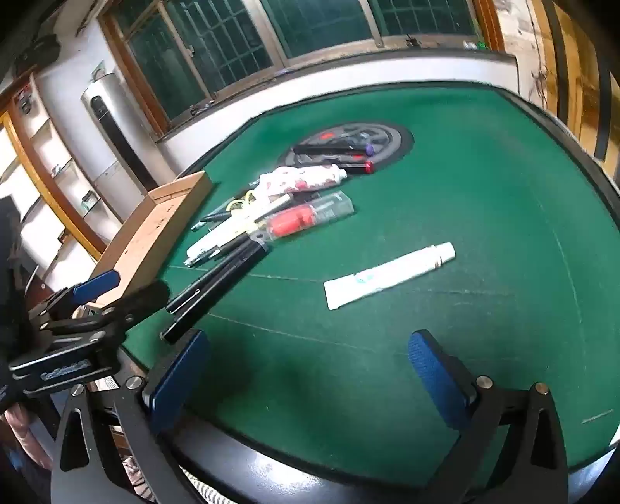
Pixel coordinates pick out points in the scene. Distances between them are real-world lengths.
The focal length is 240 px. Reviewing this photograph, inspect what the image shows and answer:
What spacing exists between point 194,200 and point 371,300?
34.5cm

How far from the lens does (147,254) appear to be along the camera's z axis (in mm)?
274

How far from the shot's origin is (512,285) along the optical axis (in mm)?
130

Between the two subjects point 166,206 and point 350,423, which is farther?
point 166,206

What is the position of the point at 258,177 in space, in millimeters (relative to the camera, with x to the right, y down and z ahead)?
(-83, -139, 372)

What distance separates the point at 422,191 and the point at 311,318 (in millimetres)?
172

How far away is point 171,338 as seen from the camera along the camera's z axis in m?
0.199

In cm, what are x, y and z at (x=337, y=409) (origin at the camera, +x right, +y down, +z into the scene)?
(1.8, 9.1, 12.6)

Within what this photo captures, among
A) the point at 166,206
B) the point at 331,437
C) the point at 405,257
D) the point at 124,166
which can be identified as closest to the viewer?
the point at 331,437

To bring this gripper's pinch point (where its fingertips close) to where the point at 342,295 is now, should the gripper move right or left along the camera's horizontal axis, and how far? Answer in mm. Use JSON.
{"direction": "right", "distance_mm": 24}

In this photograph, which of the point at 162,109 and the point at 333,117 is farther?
the point at 162,109

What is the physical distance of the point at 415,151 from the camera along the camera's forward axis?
0.911 feet

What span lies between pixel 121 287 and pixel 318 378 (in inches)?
13.94

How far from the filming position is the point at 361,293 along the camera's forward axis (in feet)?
0.565

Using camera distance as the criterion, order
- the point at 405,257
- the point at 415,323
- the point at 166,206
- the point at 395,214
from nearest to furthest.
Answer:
1. the point at 415,323
2. the point at 405,257
3. the point at 395,214
4. the point at 166,206

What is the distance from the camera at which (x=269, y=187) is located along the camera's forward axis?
0.902ft

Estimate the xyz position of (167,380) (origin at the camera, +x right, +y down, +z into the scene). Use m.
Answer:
(-0.050, 0.042, 0.066)

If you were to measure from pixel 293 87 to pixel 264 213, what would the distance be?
52.45 inches

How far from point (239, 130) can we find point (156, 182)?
148.5 cm

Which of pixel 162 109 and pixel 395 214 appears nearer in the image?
pixel 395 214

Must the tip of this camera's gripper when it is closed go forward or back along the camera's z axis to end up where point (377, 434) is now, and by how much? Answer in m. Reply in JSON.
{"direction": "back", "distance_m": 0.021}

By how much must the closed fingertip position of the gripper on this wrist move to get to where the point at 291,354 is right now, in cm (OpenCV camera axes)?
(-1.4, 3.0, 3.2)

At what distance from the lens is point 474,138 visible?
26.3 cm

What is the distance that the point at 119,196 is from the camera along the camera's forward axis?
160.8 cm

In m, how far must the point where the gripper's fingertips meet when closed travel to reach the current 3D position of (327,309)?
0.049

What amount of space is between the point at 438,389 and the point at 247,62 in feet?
6.171

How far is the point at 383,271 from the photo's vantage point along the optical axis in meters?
0.173
